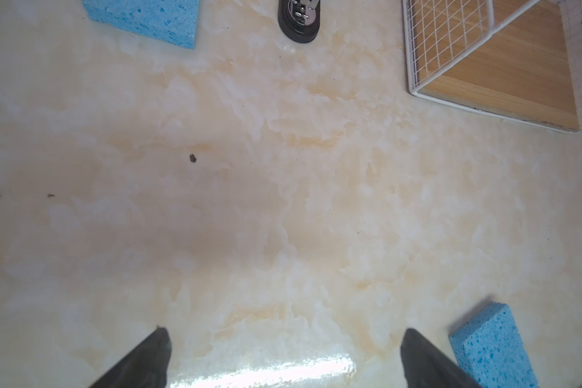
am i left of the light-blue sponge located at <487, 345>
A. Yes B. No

A. Yes

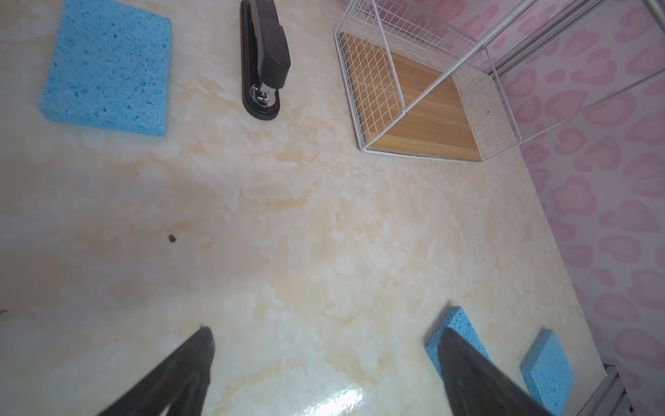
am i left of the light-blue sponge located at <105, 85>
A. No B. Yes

A. No

